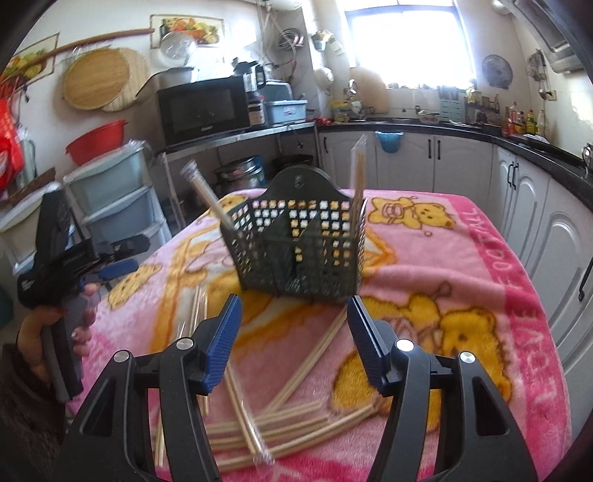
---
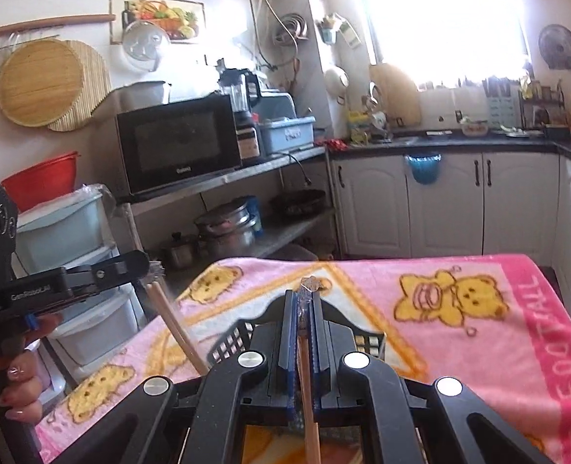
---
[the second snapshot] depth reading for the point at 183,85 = 1302 millimetres
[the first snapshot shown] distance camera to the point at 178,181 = 1144 millimetres
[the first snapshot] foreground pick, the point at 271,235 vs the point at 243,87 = the point at 271,235
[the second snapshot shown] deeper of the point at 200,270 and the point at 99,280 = the point at 200,270
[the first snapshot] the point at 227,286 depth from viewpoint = 350 millimetres
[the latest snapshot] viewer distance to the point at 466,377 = 302 millimetres
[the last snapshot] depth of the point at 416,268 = 598 millimetres
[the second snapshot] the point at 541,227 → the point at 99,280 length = 1634 millimetres
